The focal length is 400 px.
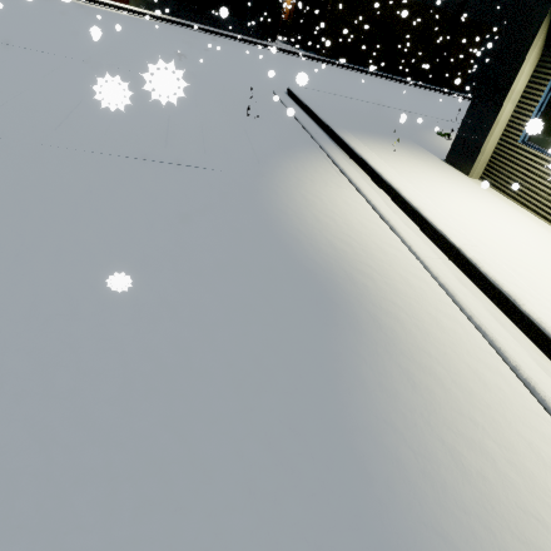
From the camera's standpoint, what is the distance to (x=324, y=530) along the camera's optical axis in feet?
6.33

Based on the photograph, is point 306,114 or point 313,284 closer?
point 313,284

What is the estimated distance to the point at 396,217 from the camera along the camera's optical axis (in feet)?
17.7

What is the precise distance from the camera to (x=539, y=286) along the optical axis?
4.11 meters

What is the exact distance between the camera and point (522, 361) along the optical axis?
10.7 ft

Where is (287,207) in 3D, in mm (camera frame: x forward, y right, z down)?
(5045, 161, -868)

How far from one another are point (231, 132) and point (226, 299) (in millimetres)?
5025

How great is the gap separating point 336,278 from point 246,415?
6.08 ft

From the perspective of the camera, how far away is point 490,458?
2464 mm

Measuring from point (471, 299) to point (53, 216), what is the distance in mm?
4053

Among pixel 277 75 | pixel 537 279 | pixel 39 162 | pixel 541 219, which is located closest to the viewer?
pixel 537 279

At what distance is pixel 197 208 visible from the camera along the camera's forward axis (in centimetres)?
447

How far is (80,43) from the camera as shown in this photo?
11.5m

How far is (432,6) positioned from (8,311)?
35137 millimetres

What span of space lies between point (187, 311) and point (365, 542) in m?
1.84

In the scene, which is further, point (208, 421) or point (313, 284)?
point (313, 284)

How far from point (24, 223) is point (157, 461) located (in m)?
2.53

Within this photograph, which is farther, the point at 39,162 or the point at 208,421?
the point at 39,162

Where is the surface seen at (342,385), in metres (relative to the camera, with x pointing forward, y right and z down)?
(2.73, 0.46, 0.74)

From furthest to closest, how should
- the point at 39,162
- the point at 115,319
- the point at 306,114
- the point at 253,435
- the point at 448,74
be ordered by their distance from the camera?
the point at 448,74, the point at 306,114, the point at 39,162, the point at 115,319, the point at 253,435

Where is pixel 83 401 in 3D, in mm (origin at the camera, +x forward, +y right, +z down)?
(2244, -1034, 678)

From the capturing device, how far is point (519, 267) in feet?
14.5

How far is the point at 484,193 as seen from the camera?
6783 mm
